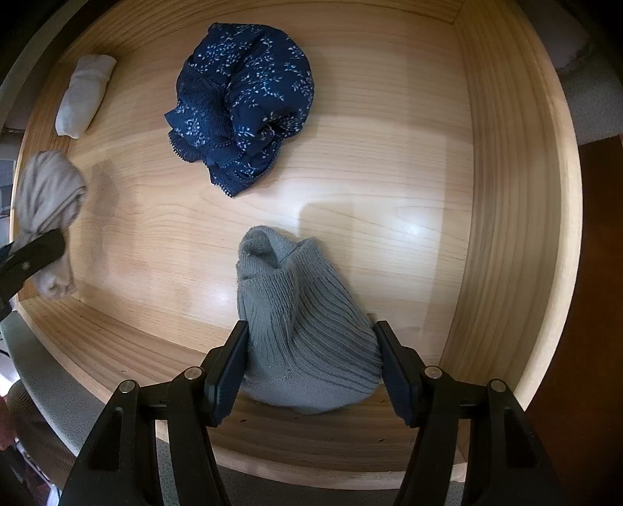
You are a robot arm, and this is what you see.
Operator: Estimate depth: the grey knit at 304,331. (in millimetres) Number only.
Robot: 95
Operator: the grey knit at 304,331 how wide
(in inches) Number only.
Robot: 2.1
